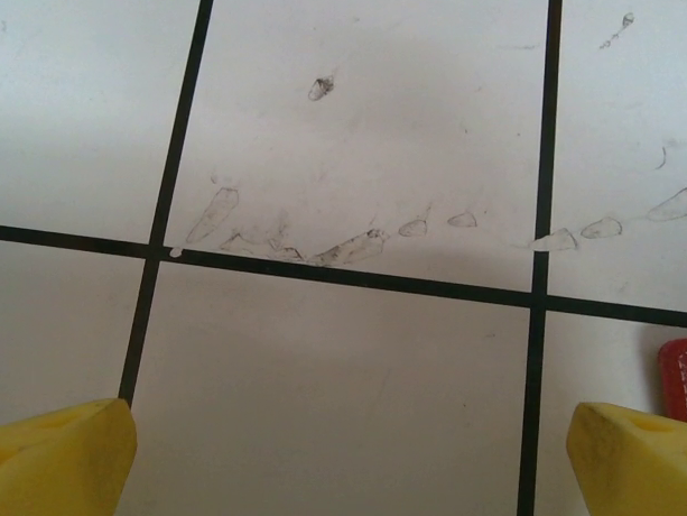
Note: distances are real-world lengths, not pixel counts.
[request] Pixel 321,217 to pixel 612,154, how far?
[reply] ~0.080m
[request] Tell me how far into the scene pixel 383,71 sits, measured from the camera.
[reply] ~0.123m
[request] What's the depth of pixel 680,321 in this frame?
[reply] ~0.109m
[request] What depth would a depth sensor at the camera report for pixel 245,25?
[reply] ~0.127m
